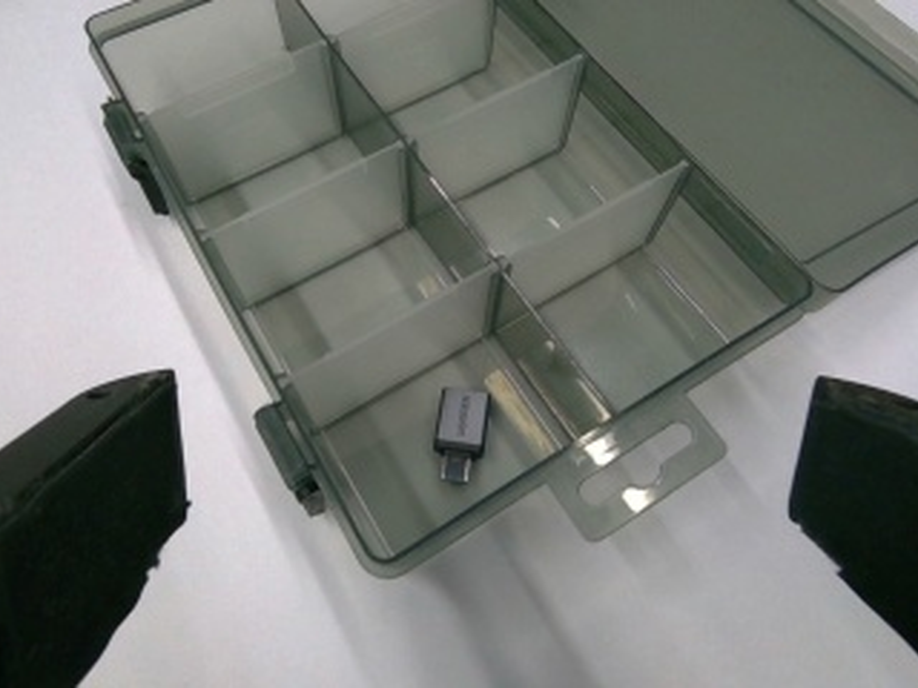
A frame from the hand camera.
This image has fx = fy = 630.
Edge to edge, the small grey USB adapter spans 0.013 metres.
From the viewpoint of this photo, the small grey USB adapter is 0.178 metres away.
